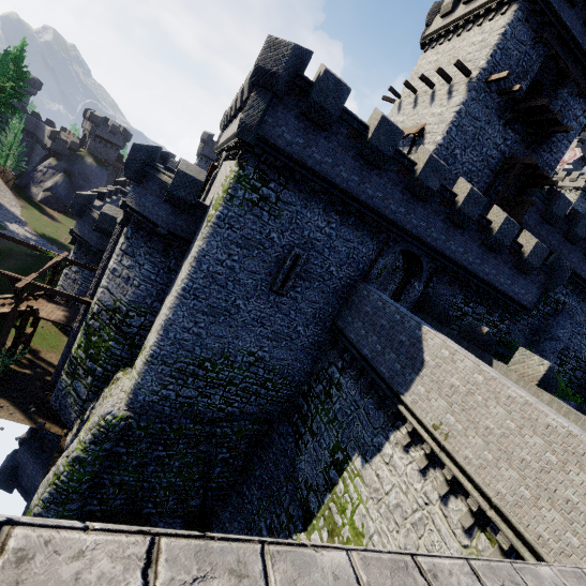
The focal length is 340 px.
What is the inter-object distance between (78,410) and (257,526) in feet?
41.8

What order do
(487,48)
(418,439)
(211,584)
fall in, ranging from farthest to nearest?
1. (487,48)
2. (418,439)
3. (211,584)

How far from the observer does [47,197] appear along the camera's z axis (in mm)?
59918

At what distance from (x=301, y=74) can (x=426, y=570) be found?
15.6m

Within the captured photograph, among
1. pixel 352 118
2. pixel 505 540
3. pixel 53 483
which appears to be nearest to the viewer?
pixel 505 540

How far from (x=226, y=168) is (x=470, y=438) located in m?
16.0

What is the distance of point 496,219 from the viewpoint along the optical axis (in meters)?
18.2

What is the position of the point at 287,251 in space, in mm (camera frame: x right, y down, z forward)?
(-229, -1990, 16379)

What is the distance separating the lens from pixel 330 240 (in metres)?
16.7

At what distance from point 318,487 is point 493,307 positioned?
590 inches

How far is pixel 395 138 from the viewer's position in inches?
585

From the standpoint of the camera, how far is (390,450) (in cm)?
1216

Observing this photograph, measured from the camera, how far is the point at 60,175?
61.2 metres

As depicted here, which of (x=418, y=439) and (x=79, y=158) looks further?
(x=79, y=158)

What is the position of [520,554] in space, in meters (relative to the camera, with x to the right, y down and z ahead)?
(5.32, 6.12, 7.70)

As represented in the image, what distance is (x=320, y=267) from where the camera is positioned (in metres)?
17.1

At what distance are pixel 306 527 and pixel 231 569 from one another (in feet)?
53.1

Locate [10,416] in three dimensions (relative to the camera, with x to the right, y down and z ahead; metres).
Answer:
(-15.83, 6.92, 20.06)

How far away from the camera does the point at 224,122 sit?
29.4m

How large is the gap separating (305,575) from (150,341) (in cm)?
1718

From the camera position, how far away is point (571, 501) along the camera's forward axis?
6.88 meters

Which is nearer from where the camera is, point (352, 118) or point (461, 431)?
point (461, 431)
